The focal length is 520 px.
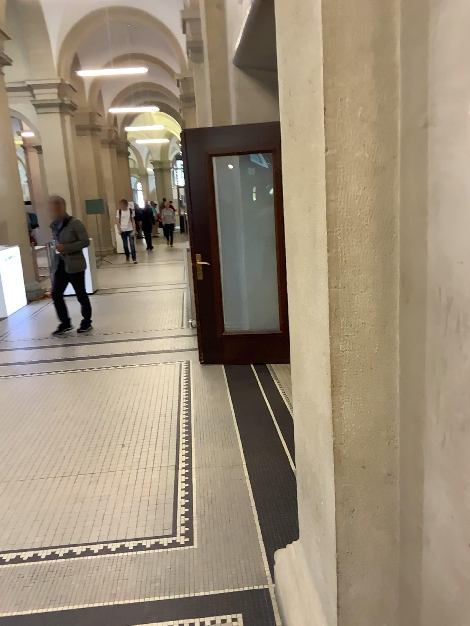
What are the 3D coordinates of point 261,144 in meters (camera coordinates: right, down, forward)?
(0.23, -1.45, 4.52)

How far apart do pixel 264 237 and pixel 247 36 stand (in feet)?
5.60

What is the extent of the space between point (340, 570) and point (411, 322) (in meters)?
0.72

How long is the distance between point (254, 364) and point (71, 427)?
1841 mm

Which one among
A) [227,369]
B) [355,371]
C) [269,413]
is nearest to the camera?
[355,371]

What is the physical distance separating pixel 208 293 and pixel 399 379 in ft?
12.1

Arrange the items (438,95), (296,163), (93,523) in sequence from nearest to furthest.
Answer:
1. (438,95)
2. (296,163)
3. (93,523)

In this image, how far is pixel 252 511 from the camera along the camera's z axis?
262 centimetres

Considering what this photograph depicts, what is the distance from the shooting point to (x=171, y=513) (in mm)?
2652

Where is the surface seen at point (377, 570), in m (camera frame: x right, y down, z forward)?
(0.38, 0.70, 1.42)

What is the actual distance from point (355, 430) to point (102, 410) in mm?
3050

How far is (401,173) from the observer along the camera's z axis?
3.84ft

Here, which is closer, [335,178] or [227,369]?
[335,178]

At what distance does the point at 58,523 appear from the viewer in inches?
103

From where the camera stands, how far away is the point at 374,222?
1229 mm

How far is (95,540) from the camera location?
247cm

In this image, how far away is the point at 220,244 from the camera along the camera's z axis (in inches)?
194

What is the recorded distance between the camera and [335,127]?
117cm

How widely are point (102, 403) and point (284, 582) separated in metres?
2.58

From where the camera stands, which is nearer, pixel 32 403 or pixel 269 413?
pixel 269 413

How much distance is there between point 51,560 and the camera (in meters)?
2.36

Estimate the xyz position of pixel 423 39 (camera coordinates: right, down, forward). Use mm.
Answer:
(367, -533, 1022)
